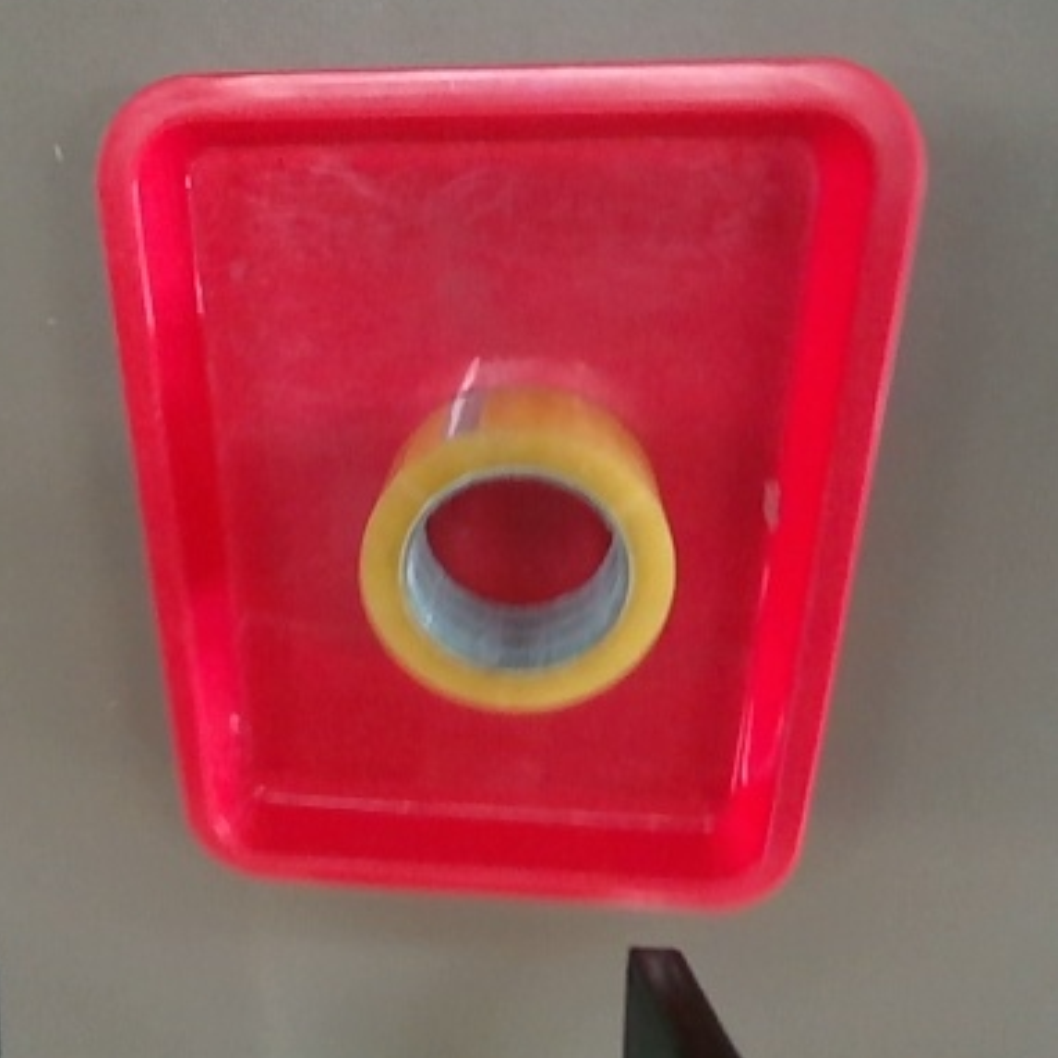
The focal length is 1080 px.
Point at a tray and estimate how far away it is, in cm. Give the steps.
Pixel: (330, 275)
Opposite edges: (510, 70), (510, 895)
Apparent size = 895 - 70 = 825 px
Actual size: about 32.9 cm
Depth = focal length * actual size / apparent size = 1080 * 32.9 / 825 = 43.1 cm
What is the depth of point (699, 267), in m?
0.375
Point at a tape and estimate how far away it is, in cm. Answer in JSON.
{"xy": [391, 580], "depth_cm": 39.1}
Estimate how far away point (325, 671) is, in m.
0.471
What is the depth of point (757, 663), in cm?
43.8
